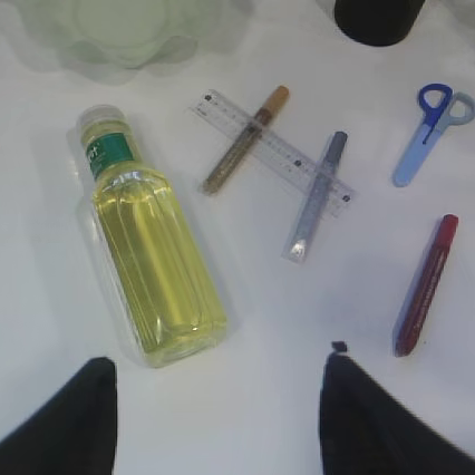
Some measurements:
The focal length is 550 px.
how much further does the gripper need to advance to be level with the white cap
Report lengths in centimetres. Roughly 33.6 cm.
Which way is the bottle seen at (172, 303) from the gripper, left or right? Left.
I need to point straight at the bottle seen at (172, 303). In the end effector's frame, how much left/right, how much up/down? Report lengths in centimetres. Left by 2.8 cm and down by 8.8 cm.
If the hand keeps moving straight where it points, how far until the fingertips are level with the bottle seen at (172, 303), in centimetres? Roughly 21.8 cm.
